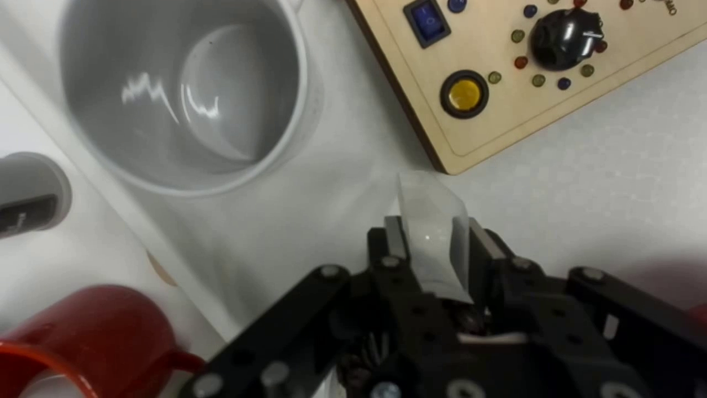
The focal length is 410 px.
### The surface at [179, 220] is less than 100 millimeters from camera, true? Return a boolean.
false

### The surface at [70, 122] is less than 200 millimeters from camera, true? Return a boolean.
true

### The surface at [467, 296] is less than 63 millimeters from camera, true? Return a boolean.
false

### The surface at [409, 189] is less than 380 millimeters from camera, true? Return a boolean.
true

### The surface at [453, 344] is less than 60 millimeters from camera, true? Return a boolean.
false

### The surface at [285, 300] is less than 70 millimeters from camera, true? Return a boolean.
false

